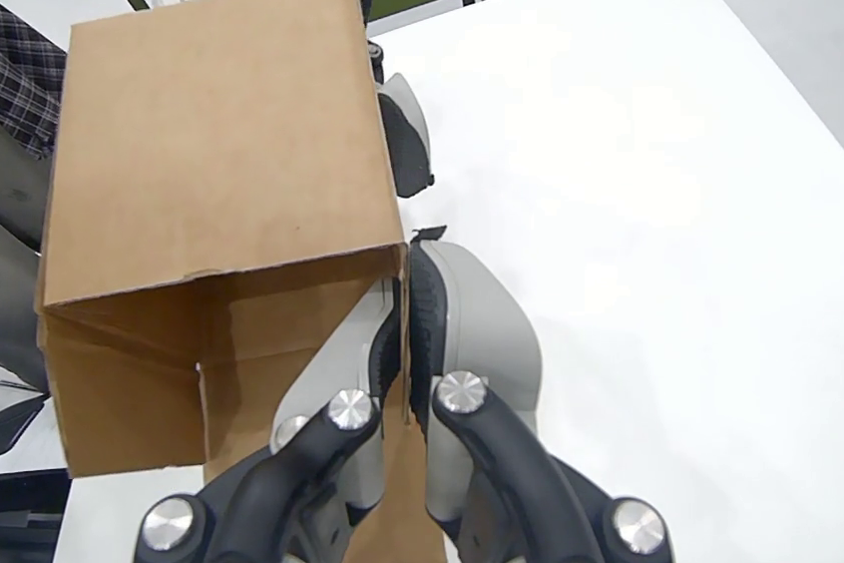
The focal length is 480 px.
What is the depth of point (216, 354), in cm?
17.2
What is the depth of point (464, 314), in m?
0.097
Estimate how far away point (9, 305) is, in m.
0.631
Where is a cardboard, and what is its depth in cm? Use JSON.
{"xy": [221, 213], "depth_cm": 11.0}
